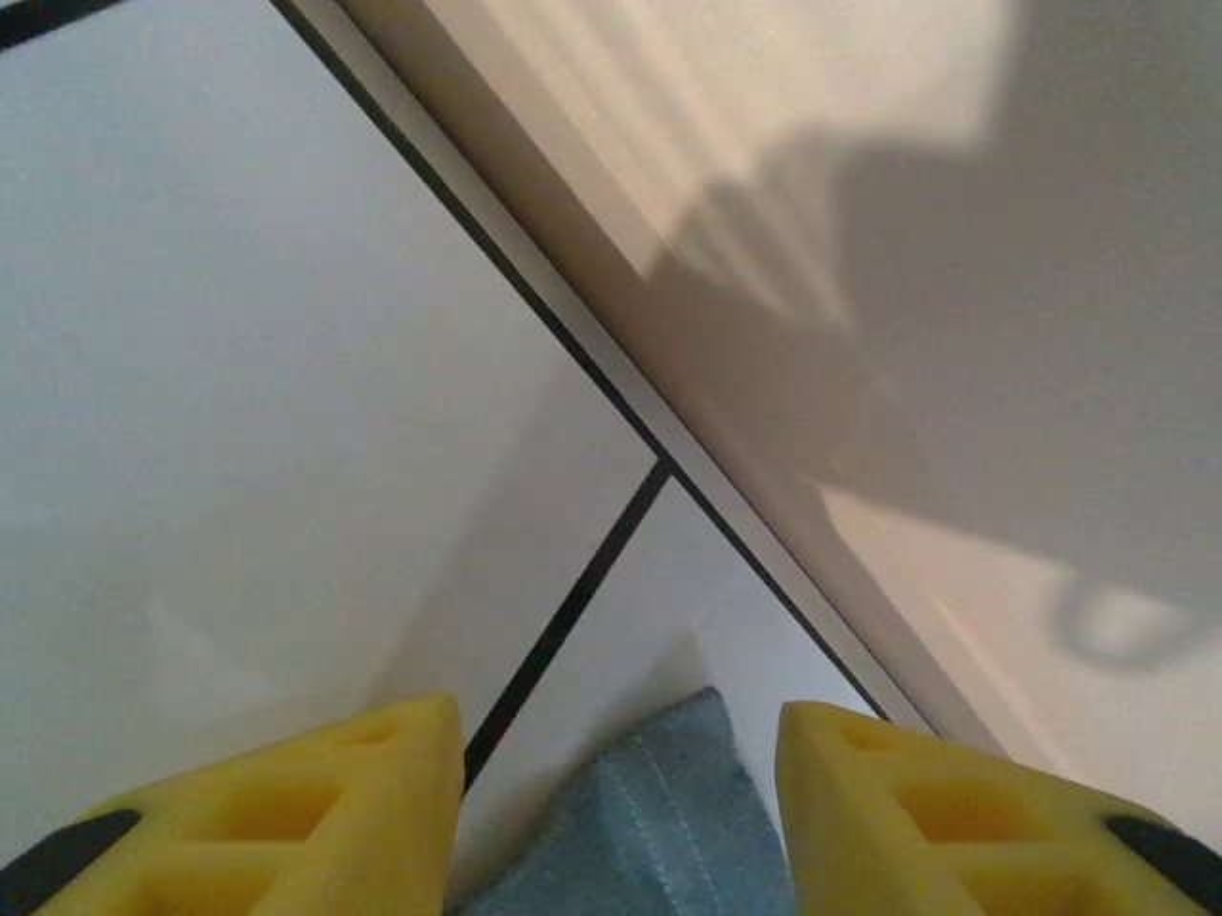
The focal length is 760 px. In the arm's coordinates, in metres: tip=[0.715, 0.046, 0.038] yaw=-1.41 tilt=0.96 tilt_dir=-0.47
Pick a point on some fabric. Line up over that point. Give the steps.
Fabric: at (663, 829)
Spot straight below the gripper: (530, 727)
Offset right in the picture ≈ 0.025 m
Offset up in the picture ≈ -0.016 m
Picture right, in the arm's axes = (cos(yaw), sin(yaw)) = (cos(-1.41), sin(-1.41)) = (0.160, -0.987)
Picture up, in the arm's axes = (-sin(yaw), cos(yaw)) = (0.987, 0.160)
Move = offset right × picture right + offset up × picture up = 0.025 × (0.160, -0.987) + (-0.016) × (0.987, 0.160) = (-0.012, -0.027) m
Goal = tip + move = (0.715, 0.046) + (-0.012, -0.027) = (0.703, 0.019) m
Distance to move = √((-0.012)² + (-0.027)²) = 0.030 m
Lined up to begin with (within 0.02 m)? 0.030 ≥ 0.02, so no
